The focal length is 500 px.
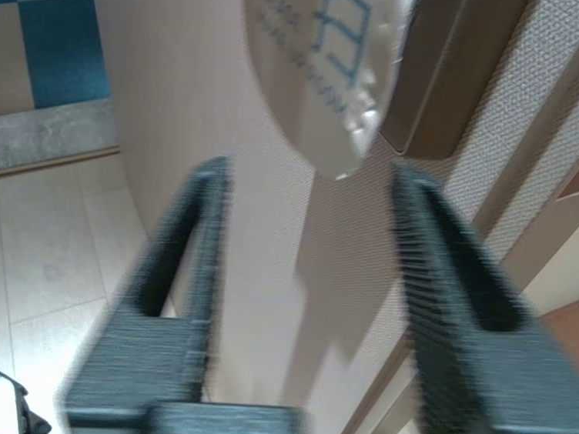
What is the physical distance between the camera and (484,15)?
0.448 feet

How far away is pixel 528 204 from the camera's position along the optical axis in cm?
17.3

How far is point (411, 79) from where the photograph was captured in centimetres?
16.4

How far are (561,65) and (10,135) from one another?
1491mm

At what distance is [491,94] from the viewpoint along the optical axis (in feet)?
0.501

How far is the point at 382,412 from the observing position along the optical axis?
317 mm

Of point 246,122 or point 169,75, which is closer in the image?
point 246,122

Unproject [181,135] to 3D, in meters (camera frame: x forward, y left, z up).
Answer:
(0.561, 0.125, 0.094)

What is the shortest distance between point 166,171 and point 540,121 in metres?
0.614

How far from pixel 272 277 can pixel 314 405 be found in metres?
0.105

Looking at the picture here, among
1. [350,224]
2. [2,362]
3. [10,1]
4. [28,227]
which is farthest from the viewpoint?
[10,1]

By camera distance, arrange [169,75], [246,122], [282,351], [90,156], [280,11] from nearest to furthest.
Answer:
[280,11], [246,122], [282,351], [169,75], [90,156]

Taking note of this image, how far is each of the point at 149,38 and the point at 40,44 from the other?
4.425 ft

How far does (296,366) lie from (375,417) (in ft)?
0.326

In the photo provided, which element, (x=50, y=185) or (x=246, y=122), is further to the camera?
(x=50, y=185)

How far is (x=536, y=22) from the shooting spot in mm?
131

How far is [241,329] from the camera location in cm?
55.0

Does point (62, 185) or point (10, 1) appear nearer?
point (62, 185)

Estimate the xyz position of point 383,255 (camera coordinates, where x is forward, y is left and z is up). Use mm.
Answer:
(242, -45, -18)

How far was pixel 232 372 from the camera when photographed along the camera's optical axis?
0.659 meters

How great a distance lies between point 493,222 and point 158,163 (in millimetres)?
631

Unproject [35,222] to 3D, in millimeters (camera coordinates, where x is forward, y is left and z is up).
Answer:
(1177, 621, -14)

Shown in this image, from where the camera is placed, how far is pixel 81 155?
1.329m
